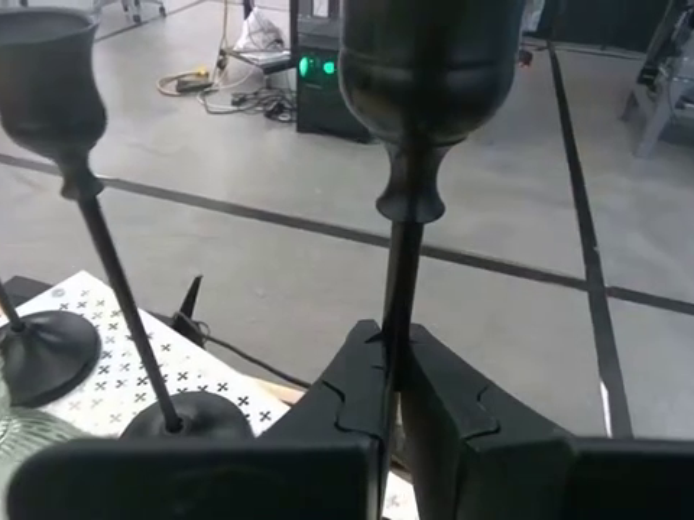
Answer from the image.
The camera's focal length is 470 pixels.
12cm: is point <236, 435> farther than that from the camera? Yes
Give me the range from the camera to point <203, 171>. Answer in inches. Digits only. 93.8
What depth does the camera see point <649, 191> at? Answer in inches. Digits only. 98.2
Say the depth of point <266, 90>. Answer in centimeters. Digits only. 316.1
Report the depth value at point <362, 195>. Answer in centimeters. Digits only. 228.5
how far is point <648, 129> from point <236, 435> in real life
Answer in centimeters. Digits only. 329.3
